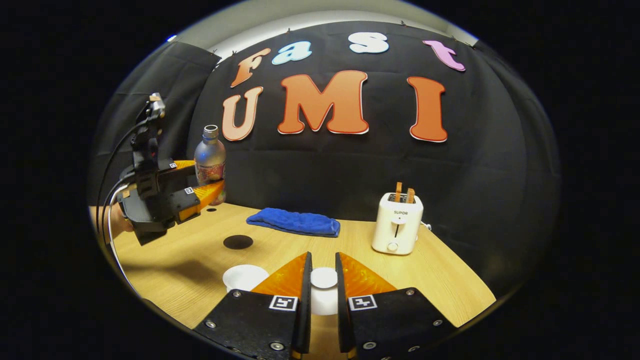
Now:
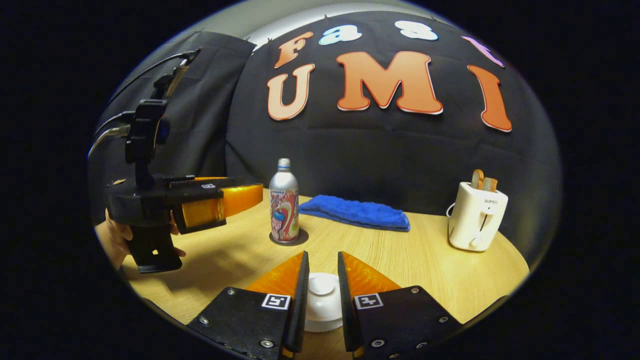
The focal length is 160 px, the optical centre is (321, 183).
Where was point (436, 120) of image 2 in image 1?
[362, 139]
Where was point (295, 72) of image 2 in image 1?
[246, 94]
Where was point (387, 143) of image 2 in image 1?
[318, 162]
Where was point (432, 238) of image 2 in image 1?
[358, 242]
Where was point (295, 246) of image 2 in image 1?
[244, 251]
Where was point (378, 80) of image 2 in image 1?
[313, 104]
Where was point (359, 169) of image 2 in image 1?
[296, 185]
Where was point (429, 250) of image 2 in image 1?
[350, 252]
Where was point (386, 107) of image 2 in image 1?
[318, 130]
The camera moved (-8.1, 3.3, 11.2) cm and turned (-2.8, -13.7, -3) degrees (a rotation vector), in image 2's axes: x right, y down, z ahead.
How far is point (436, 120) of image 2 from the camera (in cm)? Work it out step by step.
Match in image 1: (362, 139)
Lens distortion: too large to triangulate
Depth ≈ 37.9 cm
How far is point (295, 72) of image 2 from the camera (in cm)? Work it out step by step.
Match in image 1: (246, 94)
Lens distortion: too large to triangulate
Depth ≈ 61.2 cm
